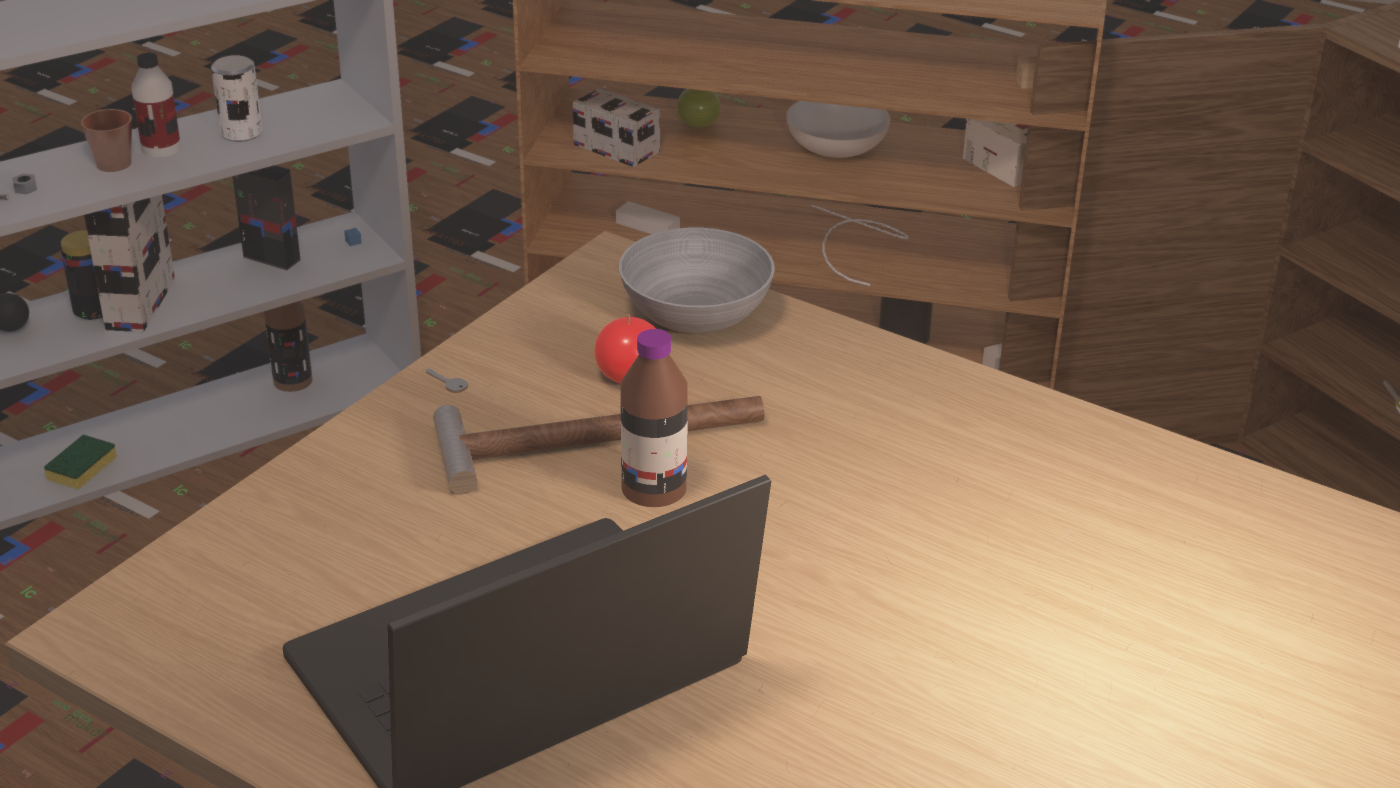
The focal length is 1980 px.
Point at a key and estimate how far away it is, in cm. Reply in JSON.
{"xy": [450, 383], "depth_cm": 197.5}
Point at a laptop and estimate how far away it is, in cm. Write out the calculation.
Pixel: (539, 642)
Edges: (336, 728), (759, 563)
Span in the image = √((759 − 336)² + (728 − 563)²) = 454 px
Actual span ≈ 35.9 cm
Depth = focal length × actual span / span in the image = 1980 × 35.9 / 454 = 156.6 cm
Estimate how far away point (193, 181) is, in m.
3.038
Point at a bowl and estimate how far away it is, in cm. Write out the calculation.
Pixel: (696, 278)
Edges: (622, 281), (771, 281)
Span in the image = 771 − 622 = 149 px
Actual span ≈ 15.7 cm
Depth = focal length × actual span / span in the image = 1980 × 15.7 / 149 = 208.6 cm
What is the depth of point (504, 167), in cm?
418.6
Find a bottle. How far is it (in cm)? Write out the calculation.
Pixel: (654, 424)
Edges: (621, 418), (686, 418)
Span in the image = 686 − 621 = 65 px
Actual span ≈ 5.8 cm
Depth = focal length × actual span / span in the image = 1980 × 5.8 / 65 = 176.7 cm
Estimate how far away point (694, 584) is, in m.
1.538
